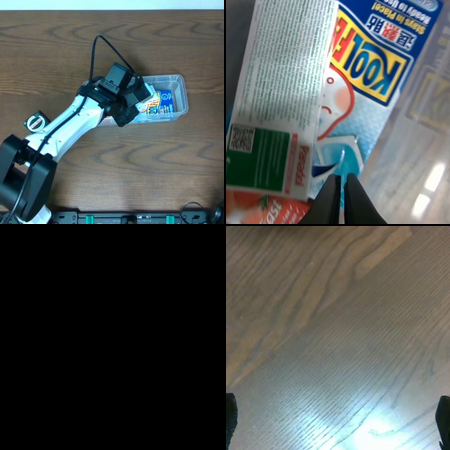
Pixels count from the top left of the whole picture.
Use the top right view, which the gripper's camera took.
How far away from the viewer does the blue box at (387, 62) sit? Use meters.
Around 0.140 meters.
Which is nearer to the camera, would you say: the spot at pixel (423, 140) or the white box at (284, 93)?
The white box at (284, 93) is closer to the camera.
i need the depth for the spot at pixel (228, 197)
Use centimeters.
Maybe 12.6 centimeters.
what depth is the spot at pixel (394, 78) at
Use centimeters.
I'd say 14.0 centimeters.
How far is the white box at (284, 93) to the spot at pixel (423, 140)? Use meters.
~0.125 meters
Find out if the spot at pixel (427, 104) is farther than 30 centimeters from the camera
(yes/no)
No
